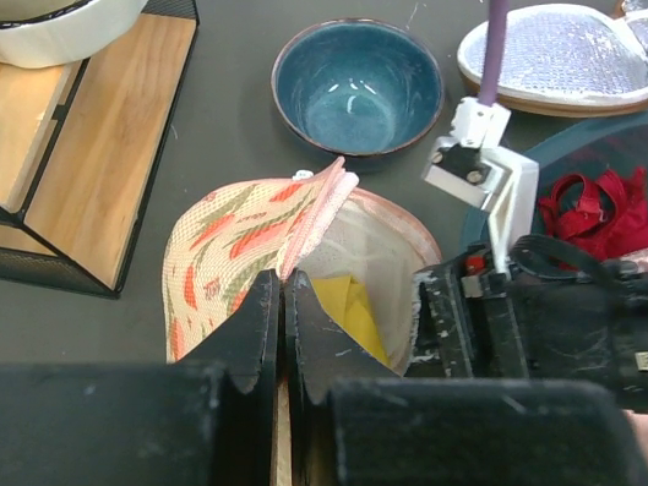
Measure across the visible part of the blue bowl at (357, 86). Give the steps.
Physical span ≈ 13.5 cm
Edges: (281, 113), (435, 62)
Apparent span = sqrt((435 - 281)^2 + (113 - 62)^2) = 162 px
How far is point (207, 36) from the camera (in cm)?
49.9
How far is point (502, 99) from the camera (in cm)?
37.9
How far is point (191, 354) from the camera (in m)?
0.082
